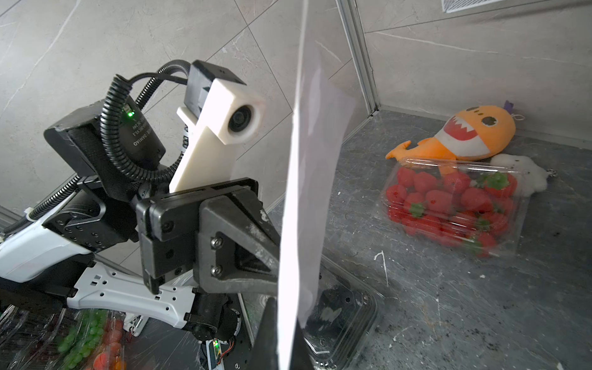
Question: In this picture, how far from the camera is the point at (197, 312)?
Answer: 0.408 m

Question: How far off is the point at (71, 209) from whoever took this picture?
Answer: 0.187 m

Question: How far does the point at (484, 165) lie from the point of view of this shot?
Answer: 0.426 m

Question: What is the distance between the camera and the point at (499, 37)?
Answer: 0.438 m

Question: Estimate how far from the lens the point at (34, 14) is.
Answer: 0.372 m

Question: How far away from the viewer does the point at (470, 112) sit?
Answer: 0.464 m

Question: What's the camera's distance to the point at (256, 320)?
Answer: 0.486 m

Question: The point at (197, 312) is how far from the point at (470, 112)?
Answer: 0.675 m

